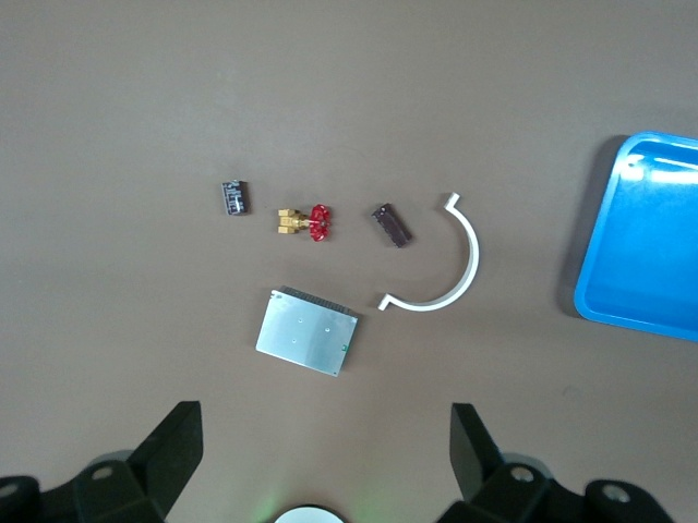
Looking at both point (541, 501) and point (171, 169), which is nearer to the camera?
point (541, 501)

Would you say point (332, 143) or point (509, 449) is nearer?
point (332, 143)

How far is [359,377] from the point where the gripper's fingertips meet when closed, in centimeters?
51.7

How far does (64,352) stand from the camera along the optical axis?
0.691 m

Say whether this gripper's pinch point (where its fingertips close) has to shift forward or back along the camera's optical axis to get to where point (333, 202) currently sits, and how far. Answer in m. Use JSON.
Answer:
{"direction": "forward", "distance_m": 0.455}

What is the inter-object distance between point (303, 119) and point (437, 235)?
0.255 meters

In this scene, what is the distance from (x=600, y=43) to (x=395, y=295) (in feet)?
1.447

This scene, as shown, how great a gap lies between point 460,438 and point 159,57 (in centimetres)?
65.5

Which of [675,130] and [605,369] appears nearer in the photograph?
[675,130]

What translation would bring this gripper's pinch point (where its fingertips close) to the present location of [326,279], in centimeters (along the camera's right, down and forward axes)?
(-2.9, -4.2, 47.8)

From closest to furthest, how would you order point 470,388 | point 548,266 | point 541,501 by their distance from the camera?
1. point 541,501
2. point 548,266
3. point 470,388

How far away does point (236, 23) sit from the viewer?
0.580m

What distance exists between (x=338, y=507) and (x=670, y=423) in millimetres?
548

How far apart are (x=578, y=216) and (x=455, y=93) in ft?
0.814

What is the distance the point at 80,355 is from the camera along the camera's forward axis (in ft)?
2.265

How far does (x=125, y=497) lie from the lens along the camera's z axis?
0.305ft

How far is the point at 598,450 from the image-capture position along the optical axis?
668mm

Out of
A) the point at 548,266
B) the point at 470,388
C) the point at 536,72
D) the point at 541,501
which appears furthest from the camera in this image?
the point at 470,388

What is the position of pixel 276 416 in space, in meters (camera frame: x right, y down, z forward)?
(-0.124, 0.247, 0.690)

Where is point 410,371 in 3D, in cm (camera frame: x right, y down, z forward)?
(9.1, 16.4, 66.1)

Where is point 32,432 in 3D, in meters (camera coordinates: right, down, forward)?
(-0.552, 0.287, 0.723)

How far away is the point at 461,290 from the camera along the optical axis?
61.2 centimetres

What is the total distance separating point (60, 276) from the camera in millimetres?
666

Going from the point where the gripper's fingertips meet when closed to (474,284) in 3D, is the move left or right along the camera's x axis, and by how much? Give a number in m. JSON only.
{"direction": "right", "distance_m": 0.193}

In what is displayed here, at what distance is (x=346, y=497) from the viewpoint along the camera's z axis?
710 mm

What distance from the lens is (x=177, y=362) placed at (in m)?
0.683

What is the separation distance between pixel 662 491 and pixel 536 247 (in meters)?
0.457
